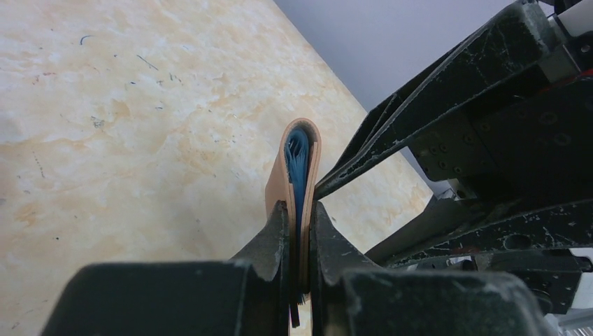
<question>For the spot at (154,104) and the spot at (484,104), whose distance to the camera is larger?</question>
<answer>the spot at (154,104)</answer>
<question>Tell me how far into the scene the spot at (184,74) sits, measured from the camera.</question>
<answer>approx. 13 inches</answer>
<question>Estimate depth: the spot at (63,23).</question>
<answer>approx. 11 inches</answer>
